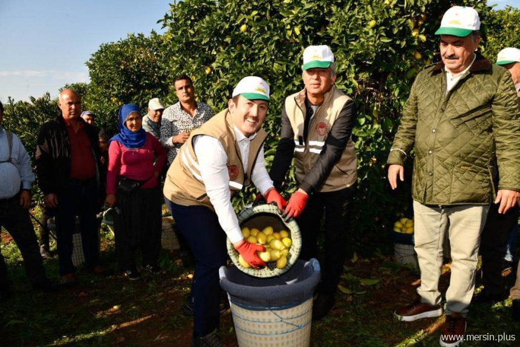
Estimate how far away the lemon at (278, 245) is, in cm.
293.5
